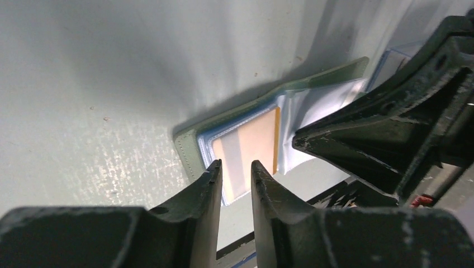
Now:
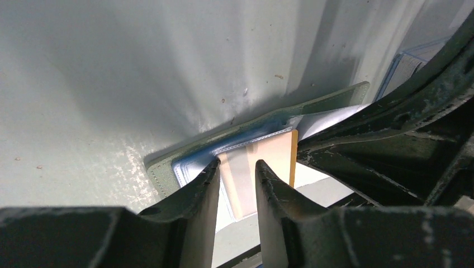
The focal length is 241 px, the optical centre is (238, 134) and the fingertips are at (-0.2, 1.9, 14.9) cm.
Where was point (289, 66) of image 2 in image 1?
[295, 45]
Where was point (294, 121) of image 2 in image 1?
[301, 96]
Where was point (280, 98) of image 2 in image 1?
[288, 72]
